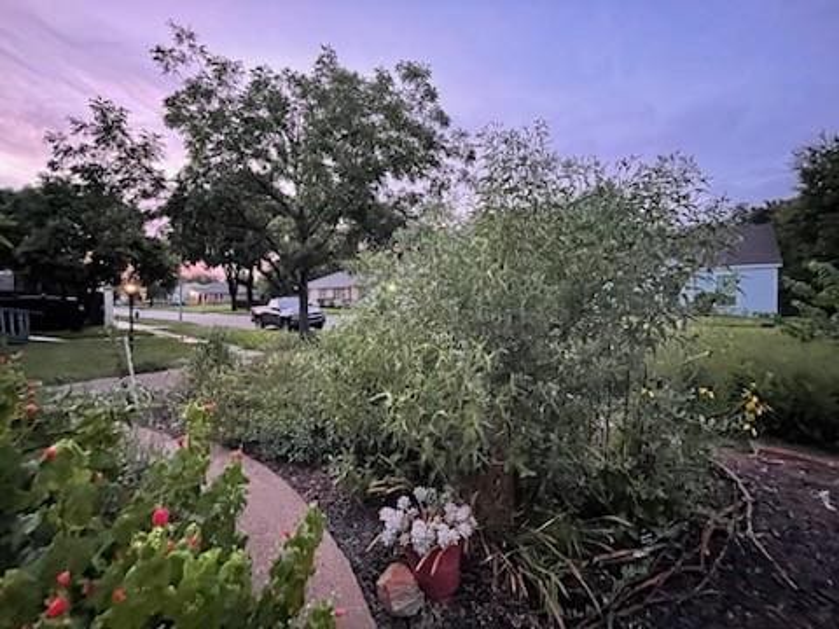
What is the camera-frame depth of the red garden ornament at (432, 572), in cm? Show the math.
Opposite edges: (437, 548), (437, 601)
Real size across the view: about 20.7 cm
Size in the image = 601 - 548 = 53 px
Focal length: about 590 px
Distance = focal length * real size / size in the image = 590 * 20.7 / 53 = 230.4 cm
